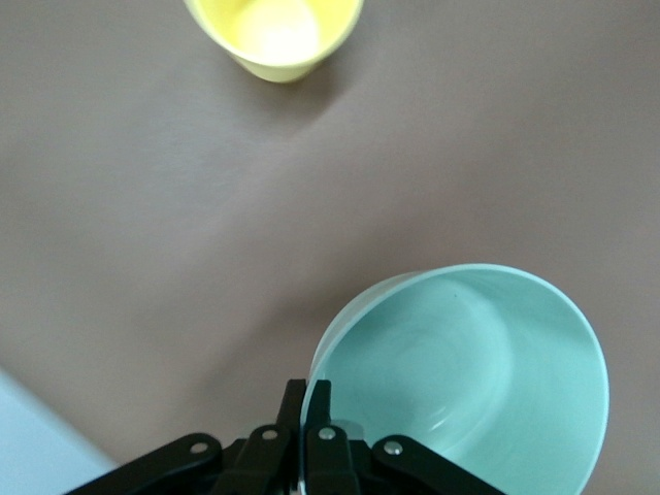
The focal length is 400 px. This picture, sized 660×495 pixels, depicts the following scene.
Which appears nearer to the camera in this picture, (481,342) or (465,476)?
(465,476)

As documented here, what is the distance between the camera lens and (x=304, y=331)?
284mm

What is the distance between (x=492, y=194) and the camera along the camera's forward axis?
28.2cm

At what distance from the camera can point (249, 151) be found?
0.839 feet

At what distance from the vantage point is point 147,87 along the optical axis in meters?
0.24

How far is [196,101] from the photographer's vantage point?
9.70 inches

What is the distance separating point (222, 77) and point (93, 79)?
7.6 cm

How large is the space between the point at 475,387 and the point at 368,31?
218 millimetres

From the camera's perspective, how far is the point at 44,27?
22.9cm

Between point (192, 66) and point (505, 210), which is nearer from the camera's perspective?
point (192, 66)

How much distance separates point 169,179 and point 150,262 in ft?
0.18

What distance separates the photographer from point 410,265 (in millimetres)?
285

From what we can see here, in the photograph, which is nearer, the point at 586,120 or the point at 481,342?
the point at 481,342

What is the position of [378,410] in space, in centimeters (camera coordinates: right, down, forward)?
(2.2, 7.6, 19.1)

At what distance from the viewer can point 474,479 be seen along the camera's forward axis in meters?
0.10

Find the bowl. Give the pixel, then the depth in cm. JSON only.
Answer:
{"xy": [464, 383], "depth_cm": 19.4}

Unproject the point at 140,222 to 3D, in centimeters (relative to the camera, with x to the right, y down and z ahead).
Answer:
(-12.4, -1.9, 25.6)

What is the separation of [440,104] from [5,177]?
10.92 inches
